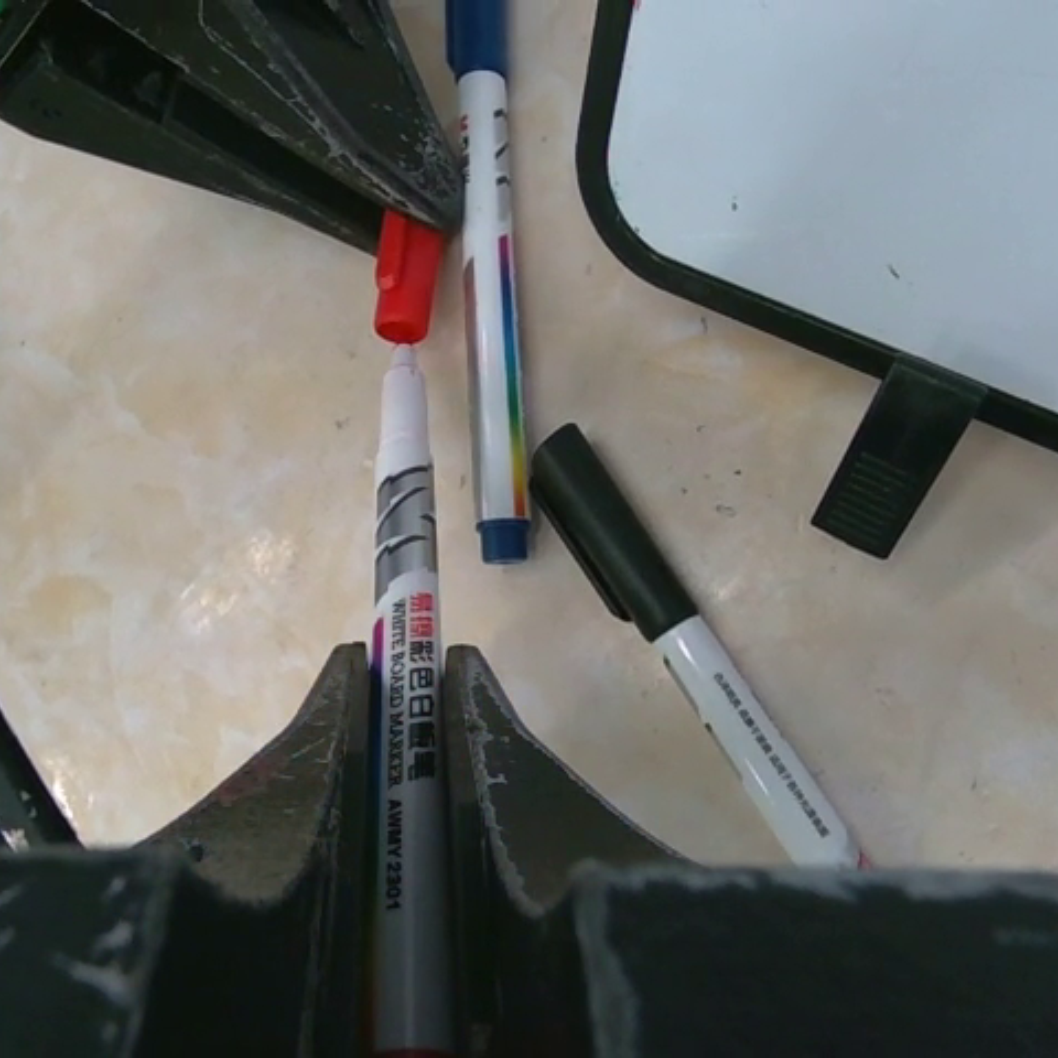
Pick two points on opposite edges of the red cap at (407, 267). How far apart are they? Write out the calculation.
True size: about 2.4 cm
Edge pixels: (393, 340), (416, 221)
Size in the image = sqrt((416 - 393)^2 + (340 - 221)^2) = 121 px
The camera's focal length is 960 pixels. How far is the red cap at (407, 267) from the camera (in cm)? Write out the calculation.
Distance from the camera = focal length * true size / size in the image = 960 * 2.4 / 121 = 19.0 cm
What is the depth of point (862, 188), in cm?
13.6
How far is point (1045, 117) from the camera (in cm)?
11.8
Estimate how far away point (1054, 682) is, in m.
0.153
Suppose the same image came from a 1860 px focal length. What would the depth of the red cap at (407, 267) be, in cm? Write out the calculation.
Distance from the camera = focal length * true size / size in the image = 1860 * 2.4 / 121 = 36.9 cm
